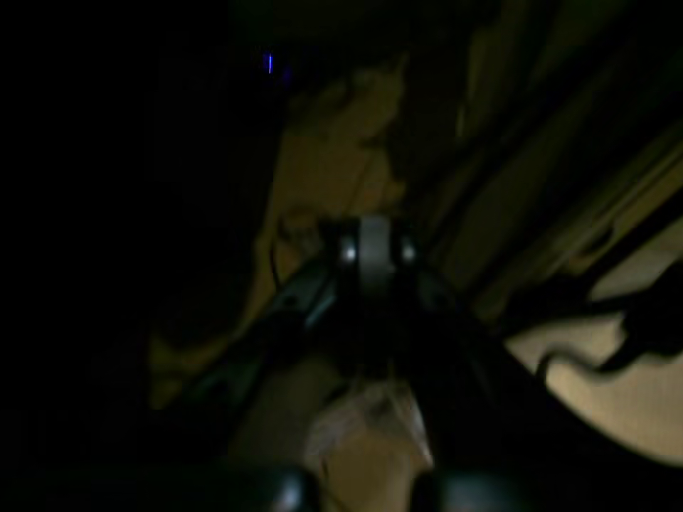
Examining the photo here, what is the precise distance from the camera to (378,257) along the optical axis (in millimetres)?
99

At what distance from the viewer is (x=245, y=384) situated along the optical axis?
64mm

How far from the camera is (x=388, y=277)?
0.322 feet

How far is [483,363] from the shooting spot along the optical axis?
0.220 feet

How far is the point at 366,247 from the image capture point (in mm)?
99

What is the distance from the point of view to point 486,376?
0.210 ft

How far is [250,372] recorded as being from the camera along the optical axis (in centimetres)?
6.7

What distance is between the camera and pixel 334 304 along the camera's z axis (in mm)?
96
